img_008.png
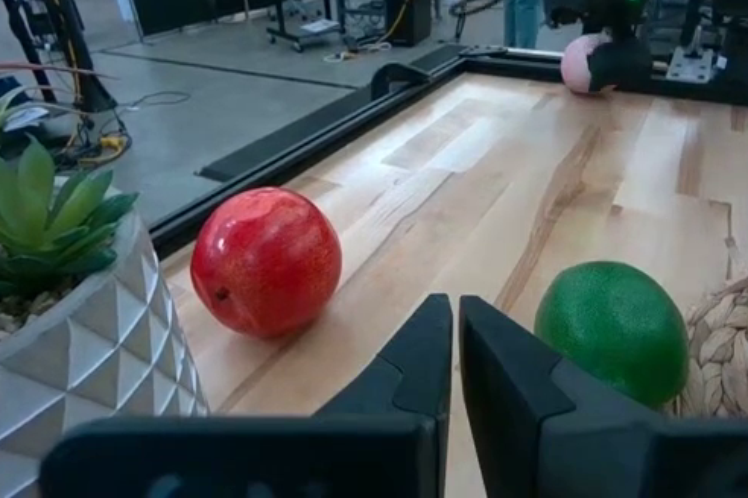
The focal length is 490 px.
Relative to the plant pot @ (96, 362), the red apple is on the right in the image.
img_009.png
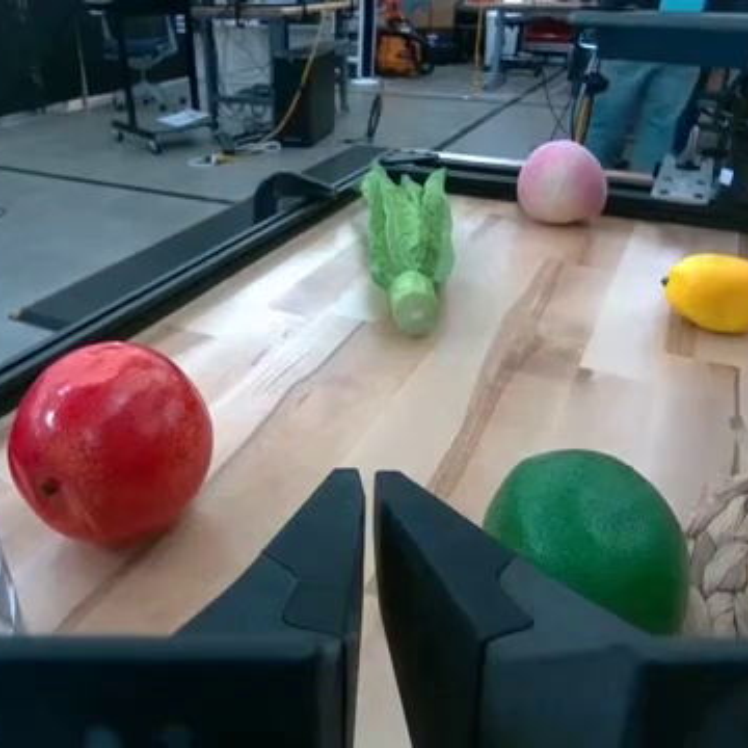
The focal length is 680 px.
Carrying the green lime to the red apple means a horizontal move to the left in the frame.
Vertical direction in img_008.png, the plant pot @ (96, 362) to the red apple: up.
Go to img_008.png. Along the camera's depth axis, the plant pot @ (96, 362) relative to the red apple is closer.
